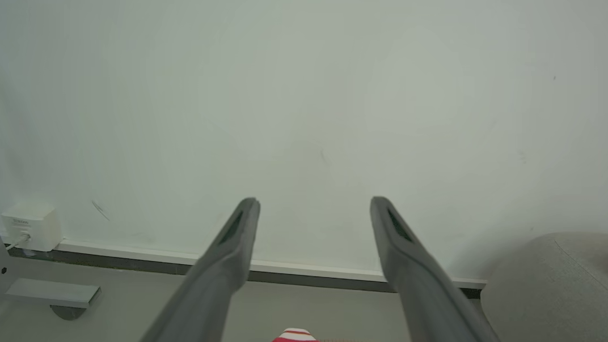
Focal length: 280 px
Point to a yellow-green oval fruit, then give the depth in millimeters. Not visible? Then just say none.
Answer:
none
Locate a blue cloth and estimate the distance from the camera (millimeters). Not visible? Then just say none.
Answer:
none
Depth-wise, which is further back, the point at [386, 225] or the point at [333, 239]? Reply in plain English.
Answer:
The point at [333, 239] is deeper.
